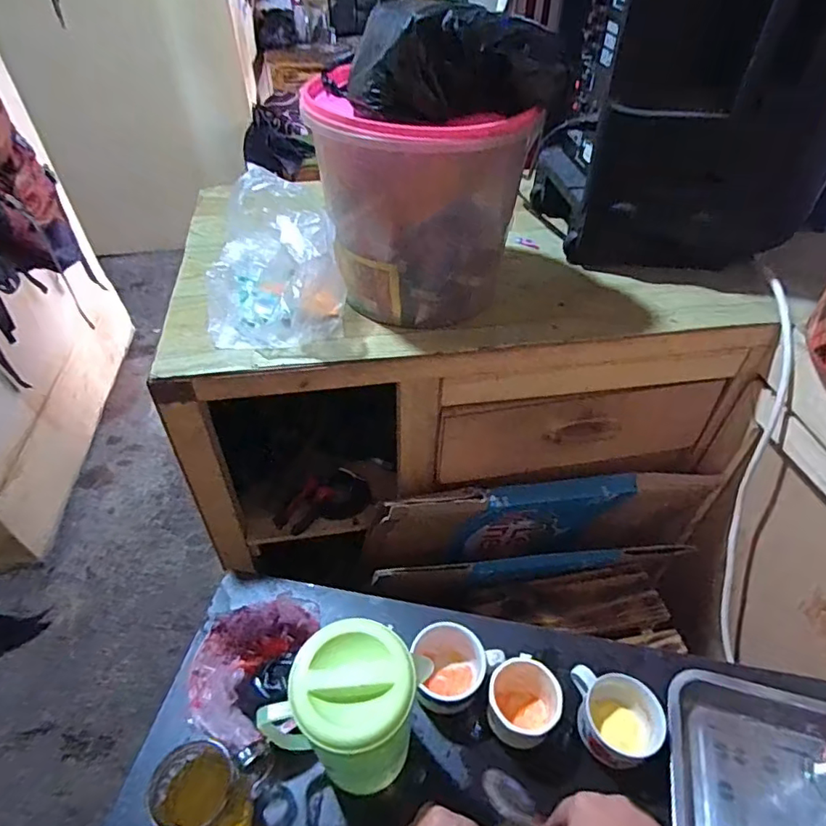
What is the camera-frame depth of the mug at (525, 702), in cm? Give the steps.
Edge pixels: (525, 654), (525, 749)
Physical size across the view ~ 10.7 cm
Size in the image = 749 - 654 = 95 px
Focal length ~ 550 px
Depth = focal length * physical size / size in the image = 550 * 10.7 / 95 = 61.9 cm
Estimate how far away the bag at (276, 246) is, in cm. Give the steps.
Edge pixels: (261, 167), (261, 350)
Physical size across the view ~ 22.9 cm
Size in the image = 350 - 167 = 183 px
Depth = focal length * physical size / size in the image = 550 * 22.9 / 183 = 68.8 cm
